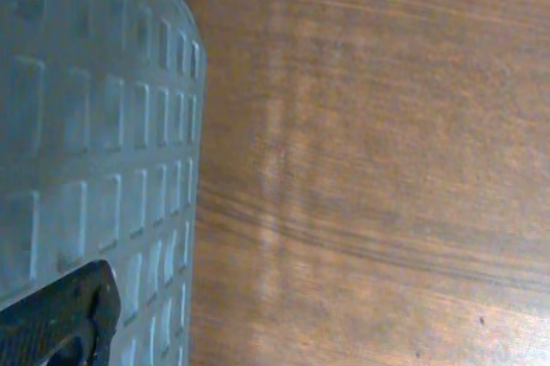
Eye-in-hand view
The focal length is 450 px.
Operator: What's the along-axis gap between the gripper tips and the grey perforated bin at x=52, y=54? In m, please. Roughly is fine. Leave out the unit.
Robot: 0.06
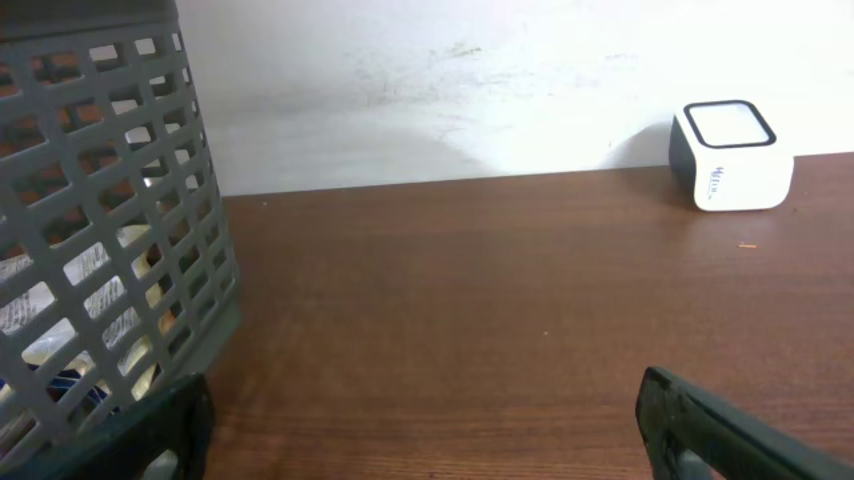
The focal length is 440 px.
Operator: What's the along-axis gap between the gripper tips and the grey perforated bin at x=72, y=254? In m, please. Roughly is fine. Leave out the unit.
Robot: 0.12
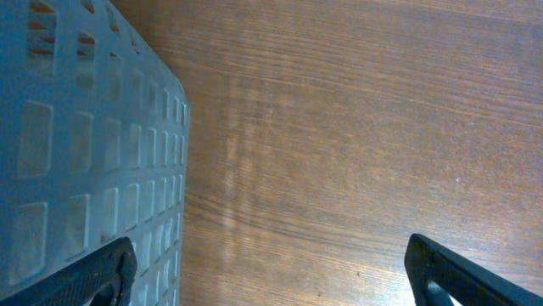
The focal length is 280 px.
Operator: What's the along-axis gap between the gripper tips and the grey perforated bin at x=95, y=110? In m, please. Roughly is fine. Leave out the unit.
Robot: 0.05
